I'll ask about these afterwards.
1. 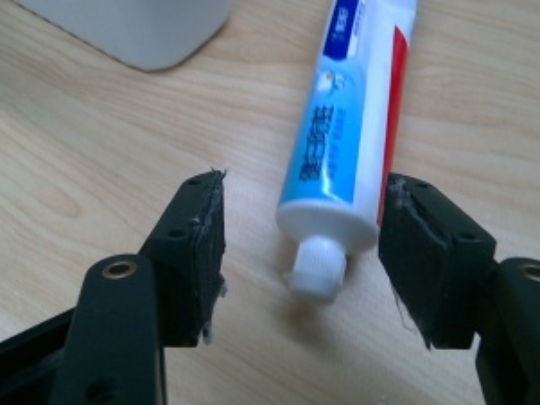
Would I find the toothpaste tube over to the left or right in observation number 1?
Right.
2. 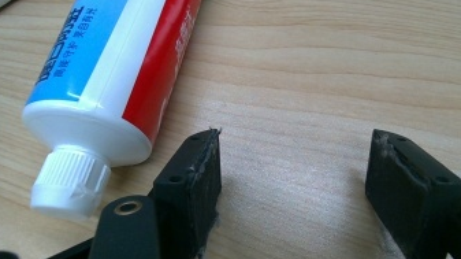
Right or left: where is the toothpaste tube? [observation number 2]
Left.
